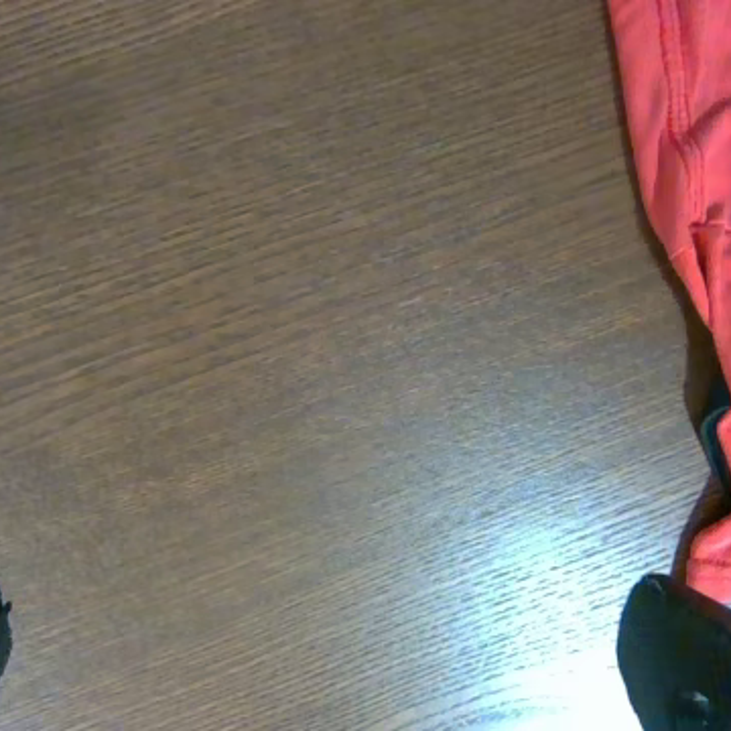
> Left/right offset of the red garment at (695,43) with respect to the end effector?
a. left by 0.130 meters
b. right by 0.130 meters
b
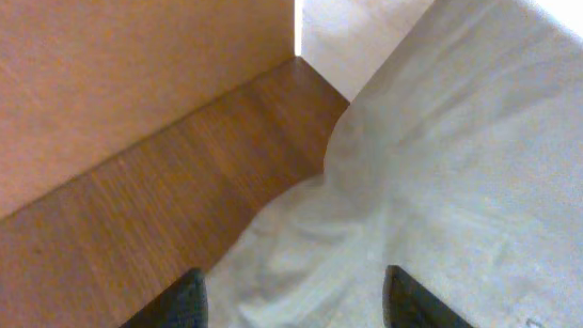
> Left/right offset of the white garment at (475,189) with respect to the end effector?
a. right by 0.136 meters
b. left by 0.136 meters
a
